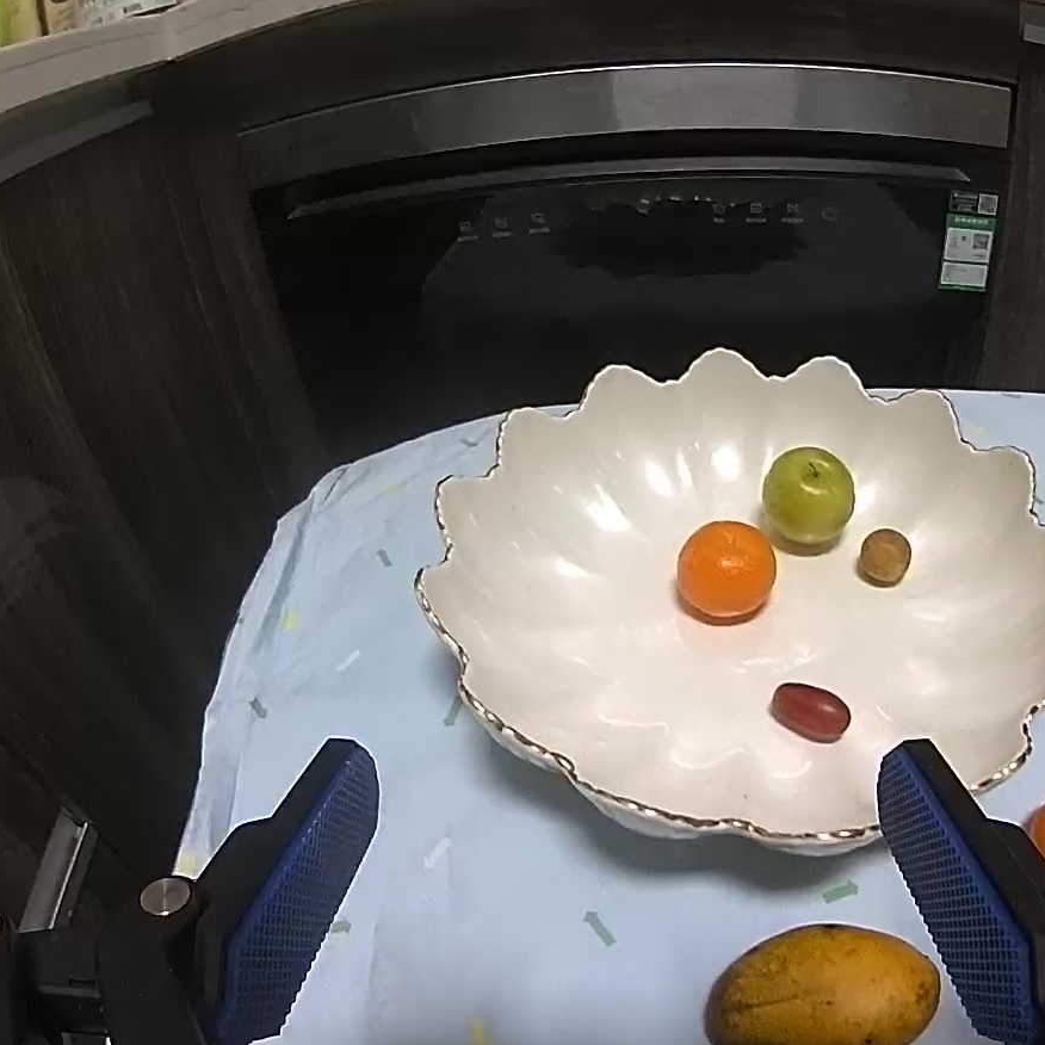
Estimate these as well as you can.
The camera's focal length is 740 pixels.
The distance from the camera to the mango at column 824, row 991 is 19.0 cm.
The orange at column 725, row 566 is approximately 4.5 cm in width.
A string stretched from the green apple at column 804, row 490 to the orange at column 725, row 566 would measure 6.0 cm.
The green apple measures 4.6 cm across.
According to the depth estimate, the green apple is 34.6 cm from the camera.
